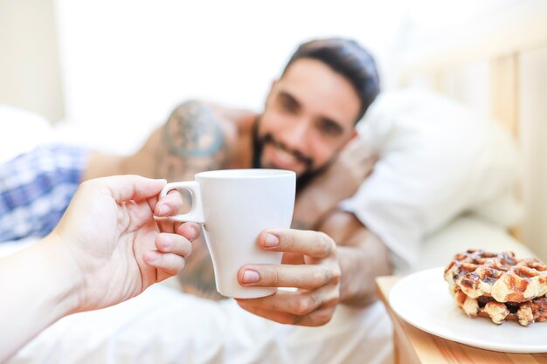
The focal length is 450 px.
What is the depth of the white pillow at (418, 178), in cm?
65.2
